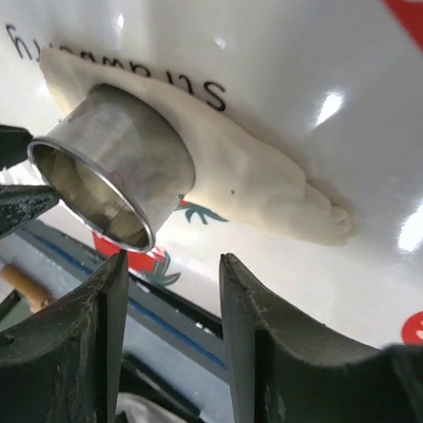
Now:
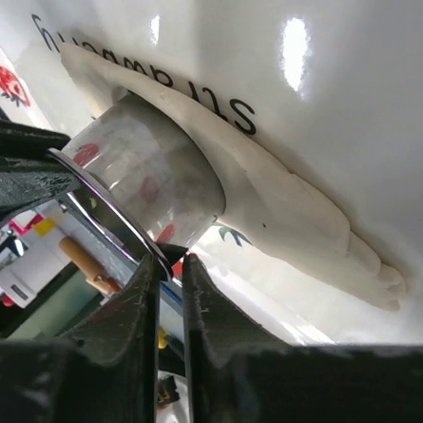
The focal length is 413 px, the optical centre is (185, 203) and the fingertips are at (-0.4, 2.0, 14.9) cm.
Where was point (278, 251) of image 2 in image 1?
[243, 215]
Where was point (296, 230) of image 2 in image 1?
[262, 189]
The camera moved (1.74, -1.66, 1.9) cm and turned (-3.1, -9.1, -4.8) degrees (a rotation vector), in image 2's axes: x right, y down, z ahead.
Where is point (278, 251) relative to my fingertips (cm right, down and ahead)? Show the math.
Match in image 1: (243, 215)
Lens distortion: small
Without the rotation = (243, 215) rotated by (3.1, 9.1, 4.8) degrees = (312, 200)
Disparity in y = 200 − 251 = -51 px
Pixels from centre = 200 − 203 = -3 px
Depth = (focal length × move down − pixels from centre × move ahead) / disparity = (413 × (-1.66) − (-3) × 1.9) / (-51) = (-685.58 − (-5.7)) / (-51) = -679.88 / (-51) = 13.3 cm
Right of the camera = (x − centre x) × depth / focal length = (278 − 185) × 13.3 / 413 = 3.0 cm
Down from the camera = (y − centre y) × depth / focal length = (251 − 203) × 13.3 / 413 = 1.5 cm
Offset = (right, down, depth) − fingertips = (3.0, 1.5, 13.3) − (-0.4, 2.0, 14.9) = (3.4, -0.5, -1.6) cm
Would closing now pinch that exact spot? maybe
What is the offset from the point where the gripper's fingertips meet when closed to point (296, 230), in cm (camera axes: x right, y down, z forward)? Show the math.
Match in image 1: (262, 189)
Lens distortion: small
Without the rotation = (262, 189) rotated by (3.1, 9.1, 4.8) degrees = (335, 175)
Disparity in y = 175 − 230 = -55 px
Pixels from centre = 175 − 203 = -28 px
Depth = (focal length × move down − pixels from centre × move ahead) / disparity = (413 × (-1.66) − (-28) × 1.9) / (-55) = (-685.58 − (-53.2)) / (-55) = -632.38 / (-55) = 11.5 cm
Right of the camera = (x − centre x) × depth / focal length = (296 − 185) × 11.5 / 413 = 3.1 cm
Down from the camera = (y − centre y) × depth / focal length = (230 − 203) × 11.5 / 413 = 0.8 cm
Offset = (right, down, depth) − fingertips = (3.1, 0.8, 11.5) − (-0.4, 2.0, 14.9) = (3.5, -1.2, -3.4) cm
Would closing now pinch that exact spot? no
